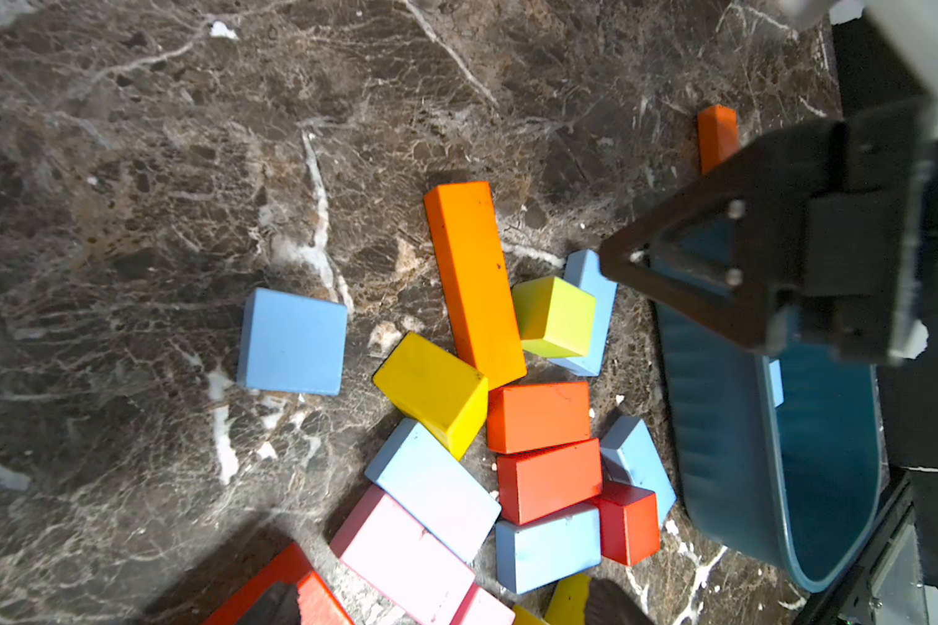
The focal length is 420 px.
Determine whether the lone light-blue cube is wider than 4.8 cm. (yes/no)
no

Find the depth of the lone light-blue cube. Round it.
13 cm

